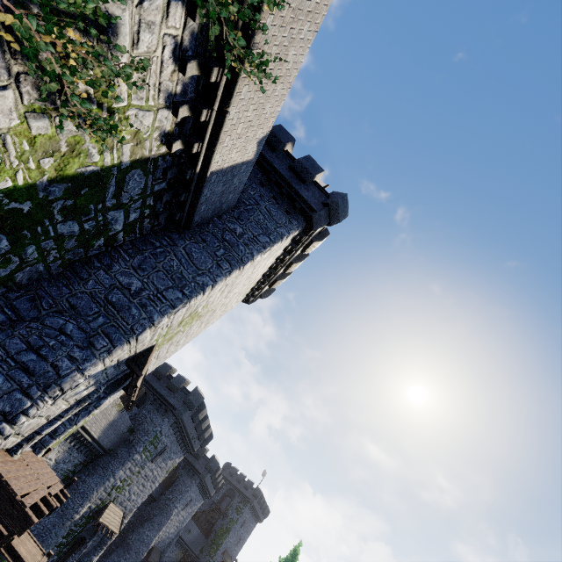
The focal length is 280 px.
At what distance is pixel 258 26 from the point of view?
230 inches

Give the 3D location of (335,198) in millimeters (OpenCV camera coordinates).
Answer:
(3001, -4563, 15617)

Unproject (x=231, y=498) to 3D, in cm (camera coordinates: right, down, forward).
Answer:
(-1121, 4909, 6347)

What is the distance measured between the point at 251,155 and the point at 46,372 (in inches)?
353

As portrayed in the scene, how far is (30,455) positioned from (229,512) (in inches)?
2639

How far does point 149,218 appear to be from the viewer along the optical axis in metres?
9.66

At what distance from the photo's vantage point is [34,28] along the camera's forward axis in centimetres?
360

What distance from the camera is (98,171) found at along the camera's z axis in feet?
21.8

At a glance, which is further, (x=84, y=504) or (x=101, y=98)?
(x=84, y=504)

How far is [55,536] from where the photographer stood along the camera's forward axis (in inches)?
871

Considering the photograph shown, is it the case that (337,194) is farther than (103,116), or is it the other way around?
(337,194)

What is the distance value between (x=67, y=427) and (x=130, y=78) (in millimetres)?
13312

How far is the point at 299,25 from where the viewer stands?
22.4 feet

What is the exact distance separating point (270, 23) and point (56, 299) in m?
9.00

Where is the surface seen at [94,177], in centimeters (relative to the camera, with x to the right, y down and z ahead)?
(-445, -246, 670)

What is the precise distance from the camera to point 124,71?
483 centimetres

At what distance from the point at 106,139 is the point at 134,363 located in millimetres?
7432

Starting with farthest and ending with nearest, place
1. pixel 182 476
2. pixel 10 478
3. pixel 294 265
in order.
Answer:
pixel 182 476 → pixel 294 265 → pixel 10 478

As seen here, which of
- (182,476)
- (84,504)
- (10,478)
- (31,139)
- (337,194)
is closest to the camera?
(31,139)

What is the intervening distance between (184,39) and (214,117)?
74.1 inches

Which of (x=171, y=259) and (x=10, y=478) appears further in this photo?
(x=171, y=259)

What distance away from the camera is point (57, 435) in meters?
11.5

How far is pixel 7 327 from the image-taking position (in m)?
7.33
